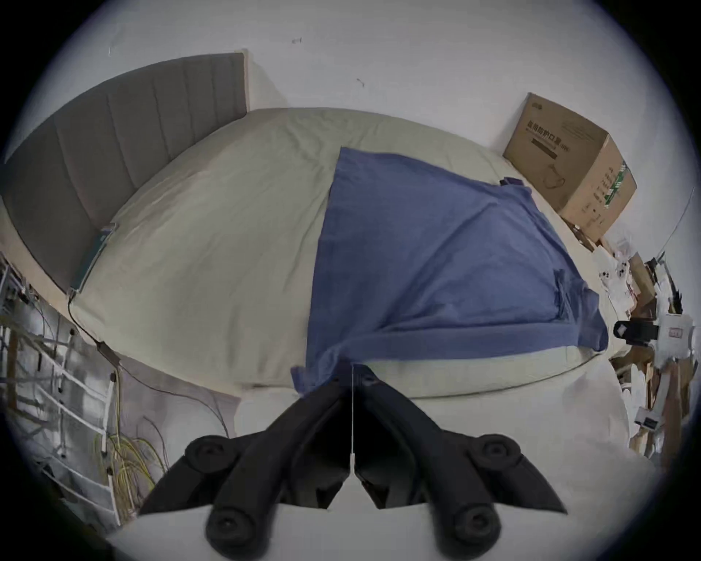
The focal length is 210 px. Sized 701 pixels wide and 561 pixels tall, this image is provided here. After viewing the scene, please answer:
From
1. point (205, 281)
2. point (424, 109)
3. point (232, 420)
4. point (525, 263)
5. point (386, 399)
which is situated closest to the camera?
point (386, 399)

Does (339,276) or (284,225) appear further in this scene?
(284,225)

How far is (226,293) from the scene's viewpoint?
20.2 cm

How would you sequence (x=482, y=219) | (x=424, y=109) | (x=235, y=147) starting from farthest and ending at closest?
(x=424, y=109), (x=235, y=147), (x=482, y=219)

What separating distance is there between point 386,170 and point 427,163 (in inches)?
5.43

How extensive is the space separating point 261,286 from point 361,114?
3.111ft

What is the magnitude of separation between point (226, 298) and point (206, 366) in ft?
0.249

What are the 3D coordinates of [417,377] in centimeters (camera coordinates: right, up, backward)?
(6.5, -9.3, -18.1)

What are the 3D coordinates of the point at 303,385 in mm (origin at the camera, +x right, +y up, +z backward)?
(-40, -89, -161)

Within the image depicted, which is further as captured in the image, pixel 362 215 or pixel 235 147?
pixel 235 147

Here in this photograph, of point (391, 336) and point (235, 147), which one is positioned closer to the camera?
point (391, 336)

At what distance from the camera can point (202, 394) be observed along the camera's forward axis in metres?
0.145

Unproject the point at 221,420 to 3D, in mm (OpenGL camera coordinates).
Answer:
(-117, -126, -136)

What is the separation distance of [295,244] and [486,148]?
4.185 ft

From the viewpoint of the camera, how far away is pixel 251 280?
0.216m

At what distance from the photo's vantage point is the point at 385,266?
0.246 metres

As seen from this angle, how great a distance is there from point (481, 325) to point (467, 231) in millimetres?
168

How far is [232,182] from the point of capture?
1.063ft

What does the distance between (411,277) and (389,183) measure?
0.216m

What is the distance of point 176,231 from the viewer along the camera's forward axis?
24.4cm

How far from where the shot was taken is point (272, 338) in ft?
0.606

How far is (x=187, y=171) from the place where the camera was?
13.94 inches

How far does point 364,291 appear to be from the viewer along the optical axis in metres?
0.223
